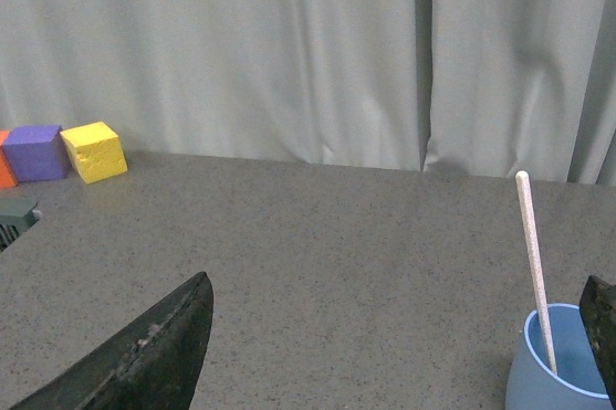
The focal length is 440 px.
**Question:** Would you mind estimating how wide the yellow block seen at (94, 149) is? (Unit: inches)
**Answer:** 2.7 inches.

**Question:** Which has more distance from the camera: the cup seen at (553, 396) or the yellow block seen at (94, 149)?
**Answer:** The yellow block.

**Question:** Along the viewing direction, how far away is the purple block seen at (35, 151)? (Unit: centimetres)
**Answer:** 60.7 centimetres.

